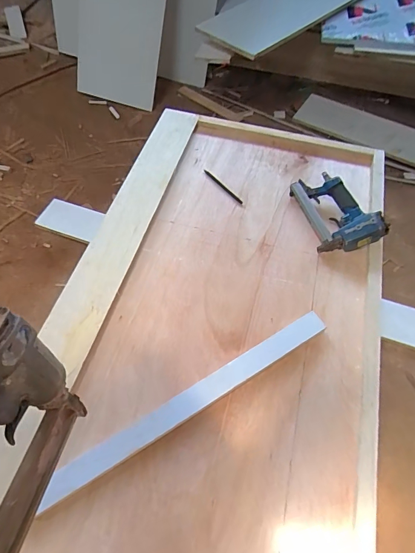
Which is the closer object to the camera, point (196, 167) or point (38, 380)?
point (38, 380)

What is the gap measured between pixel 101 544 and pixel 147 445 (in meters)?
0.133

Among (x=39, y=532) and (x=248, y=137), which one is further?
(x=248, y=137)

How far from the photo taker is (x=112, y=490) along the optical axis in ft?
1.728

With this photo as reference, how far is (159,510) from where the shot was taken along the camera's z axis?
516 millimetres

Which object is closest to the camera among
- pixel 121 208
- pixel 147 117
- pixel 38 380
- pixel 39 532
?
pixel 38 380

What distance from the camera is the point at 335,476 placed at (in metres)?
0.528

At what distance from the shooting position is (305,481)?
0.530 metres

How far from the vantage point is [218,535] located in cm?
50.1

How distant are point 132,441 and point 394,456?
68.4 centimetres

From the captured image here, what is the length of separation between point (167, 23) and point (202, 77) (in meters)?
0.267

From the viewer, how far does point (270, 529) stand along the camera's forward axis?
1.650 ft

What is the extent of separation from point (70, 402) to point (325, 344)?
444mm

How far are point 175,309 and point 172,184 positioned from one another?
31.0 cm

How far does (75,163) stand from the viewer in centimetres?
150.4

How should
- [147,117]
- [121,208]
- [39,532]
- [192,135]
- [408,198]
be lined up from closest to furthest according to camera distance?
[39,532] → [121,208] → [192,135] → [408,198] → [147,117]

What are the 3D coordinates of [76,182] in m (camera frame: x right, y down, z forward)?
(-0.519, -0.373, 1.434)

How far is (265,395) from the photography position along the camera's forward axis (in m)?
0.599

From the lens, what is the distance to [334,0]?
169.5cm

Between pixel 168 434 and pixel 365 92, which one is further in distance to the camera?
pixel 365 92

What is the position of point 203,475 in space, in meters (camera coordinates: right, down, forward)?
(-0.006, 0.296, 0.538)

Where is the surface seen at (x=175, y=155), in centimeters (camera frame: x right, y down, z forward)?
(-7.7, -29.1, 87.3)

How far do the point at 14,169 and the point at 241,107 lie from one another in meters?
1.021
